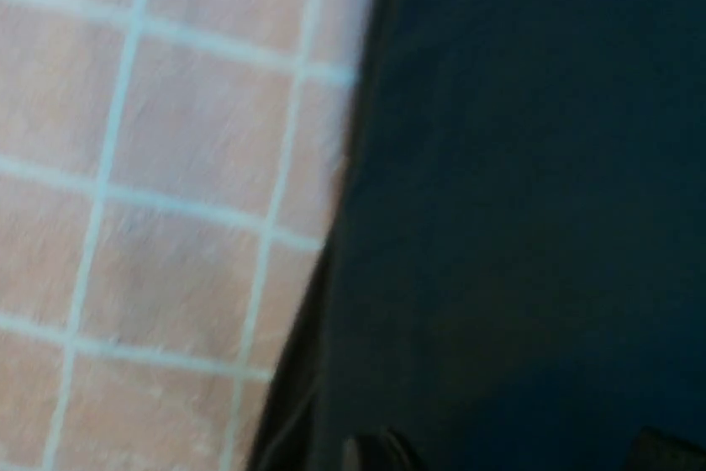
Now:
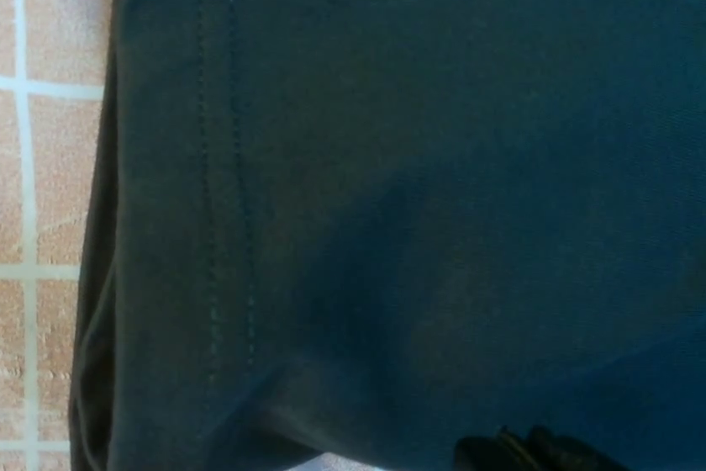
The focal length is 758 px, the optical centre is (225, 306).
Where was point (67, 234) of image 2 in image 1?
[271, 346]
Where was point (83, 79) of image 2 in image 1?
[310, 235]
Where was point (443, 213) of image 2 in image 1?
[598, 391]
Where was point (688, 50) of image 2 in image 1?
out of view
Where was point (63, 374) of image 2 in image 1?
[251, 457]
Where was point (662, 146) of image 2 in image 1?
out of view
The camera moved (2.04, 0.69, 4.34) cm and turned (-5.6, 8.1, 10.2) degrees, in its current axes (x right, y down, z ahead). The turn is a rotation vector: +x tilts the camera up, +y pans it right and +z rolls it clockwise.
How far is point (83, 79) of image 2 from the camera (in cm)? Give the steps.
In image 1: (310, 235)
Lens distortion: small
With the camera's turn undone = (310, 235) rotated by (5.6, -8.1, -10.2) degrees = (183, 156)
Shift in x = 183 − 83 = 100 px
Pixels from centre = 183 − 225 = -42 px
Depth = (focal length × move right − pixels from centre × move ahead) ÷ shift = (758 × 2.04 − (-42) × 4.34) ÷ 100 = (1546.32 − (-182.28)) ÷ 100 = 1728.6 ÷ 100 = 17.3 cm
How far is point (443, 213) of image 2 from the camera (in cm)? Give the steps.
In image 1: (598, 391)
Lens distortion: small
With the camera's turn undone = (598, 391) rotated by (5.6, -8.1, -10.2) degrees = (475, 260)
Shift in y = 260 − 213 = 47 px
Pixels from centre = 260 − 306 = -46 px
Depth = (focal length × move down − pixels from centre × move ahead) ÷ shift = (758 × 0.69 − (-46) × 4.34) ÷ 47 = (523.02 − (-199.64)) ÷ 47 = 722.66 ÷ 47 = 15.4 cm
